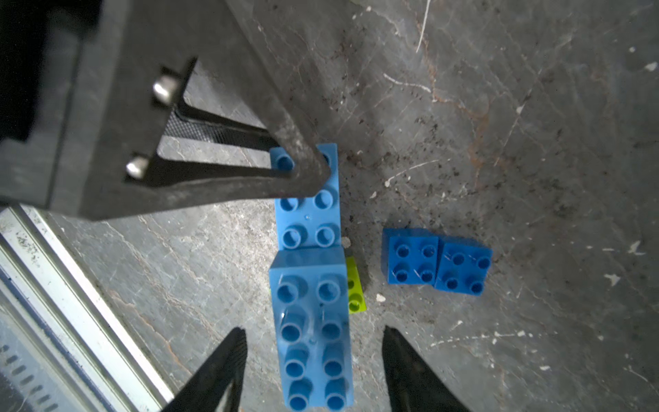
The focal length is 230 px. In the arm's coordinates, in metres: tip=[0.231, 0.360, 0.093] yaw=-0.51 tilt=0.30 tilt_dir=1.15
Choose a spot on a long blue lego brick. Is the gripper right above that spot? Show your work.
Long blue lego brick: at (307, 272)
Spot straight below the gripper: (319, 338)
Gap right in the image ≈ -0.005 m
Gap up in the image ≈ 0.027 m
Image right, in the arm's axes = (cos(yaw), sin(yaw)) = (cos(-0.51), sin(-0.51)) = (0.873, -0.488)
Image up, in the arm's axes = (-sin(yaw), cos(yaw)) = (0.488, 0.873)
Move = gap right · image right + gap up · image up = -0.005 · (0.873, -0.488) + 0.027 · (0.488, 0.873) = (0.009, 0.026) m
New position = tip + move = (0.231, 0.360) + (0.009, 0.026) = (0.240, 0.386) m
Length of the move = √(0.009² + 0.026²) = 0.028 m
Lined up (within 0.02 m)? 0.028 ≥ 0.02, so no
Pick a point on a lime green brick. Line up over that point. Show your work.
Lime green brick: at (355, 295)
Spot straight below the gripper: (319, 338)
Gap right in the image ≈ 0.023 m
Gap up in the image ≈ -0.017 m (measured in the arm's xy plane; from this camera angle, the point appears above the landing spot)
Image right, in the arm's axes = (cos(yaw), sin(yaw)) = (cos(-0.51), sin(-0.51)) = (0.873, -0.488)
Image up, in the arm's axes = (-sin(yaw), cos(yaw)) = (0.488, 0.873)
Move = gap right · image right + gap up · image up = 0.023 · (0.873, -0.488) + (-0.017) · (0.488, 0.873) = (0.012, -0.026) m
New position = tip + move = (0.231, 0.360) + (0.012, -0.026) = (0.243, 0.334) m
Length of the move = √(0.012² + (-0.026)²) = 0.029 m
Lined up already (within 0.02 m)? 0.029 ≥ 0.02, so no
